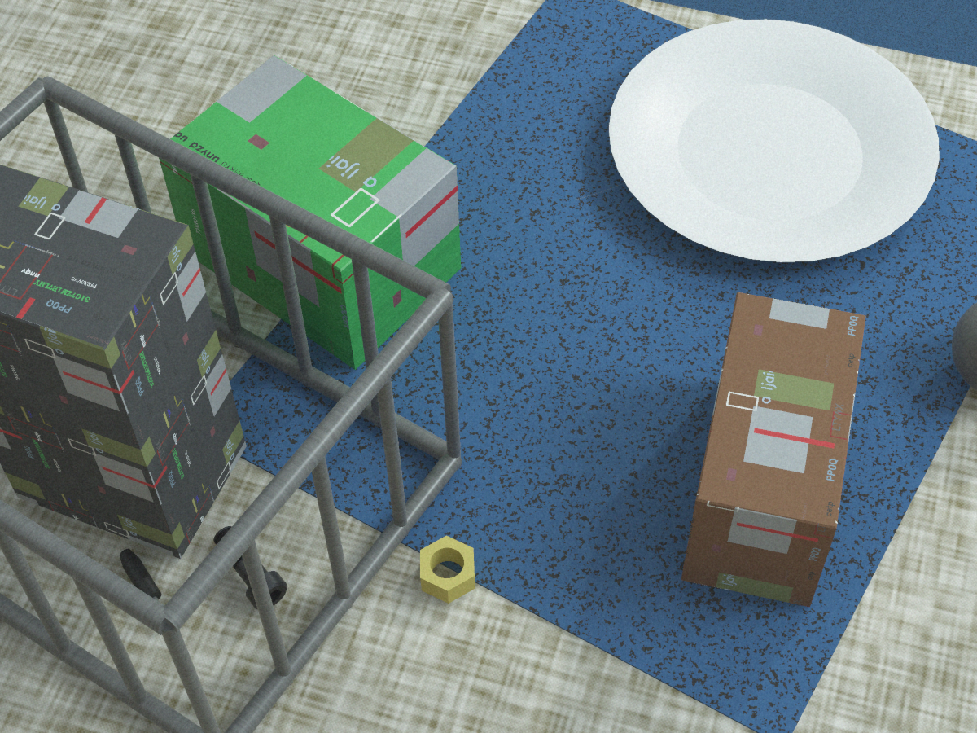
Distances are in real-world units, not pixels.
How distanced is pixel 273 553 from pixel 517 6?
40.4 centimetres

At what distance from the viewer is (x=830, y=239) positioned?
86.8cm

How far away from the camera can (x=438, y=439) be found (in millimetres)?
802

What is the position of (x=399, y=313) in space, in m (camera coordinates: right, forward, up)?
(-0.047, 0.846, 0.028)

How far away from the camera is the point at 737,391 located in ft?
2.416

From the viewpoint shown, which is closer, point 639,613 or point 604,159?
point 639,613

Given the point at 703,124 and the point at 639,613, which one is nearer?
the point at 639,613

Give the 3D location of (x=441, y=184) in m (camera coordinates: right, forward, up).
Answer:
(-0.024, 0.807, 0.092)

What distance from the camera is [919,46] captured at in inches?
90.51

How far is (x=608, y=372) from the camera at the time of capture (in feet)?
2.748

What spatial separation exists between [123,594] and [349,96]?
43.3cm

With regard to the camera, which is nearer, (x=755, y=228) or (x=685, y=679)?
(x=685, y=679)

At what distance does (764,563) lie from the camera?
734 millimetres

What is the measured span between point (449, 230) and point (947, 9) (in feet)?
5.623

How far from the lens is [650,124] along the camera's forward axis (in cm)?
92.3

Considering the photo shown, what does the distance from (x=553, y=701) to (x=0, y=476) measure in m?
0.303

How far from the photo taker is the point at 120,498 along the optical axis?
2.448ft
